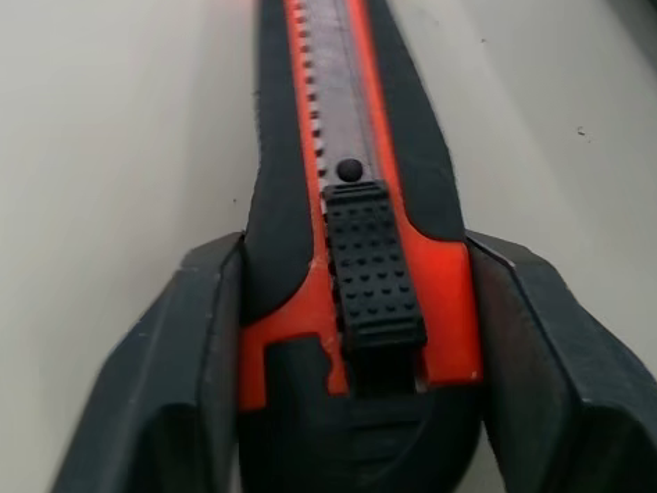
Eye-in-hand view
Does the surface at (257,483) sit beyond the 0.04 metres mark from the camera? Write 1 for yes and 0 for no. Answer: 1
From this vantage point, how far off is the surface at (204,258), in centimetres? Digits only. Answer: 8.6
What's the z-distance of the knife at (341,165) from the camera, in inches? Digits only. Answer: 3.9
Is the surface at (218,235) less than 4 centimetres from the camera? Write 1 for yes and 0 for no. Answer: 0
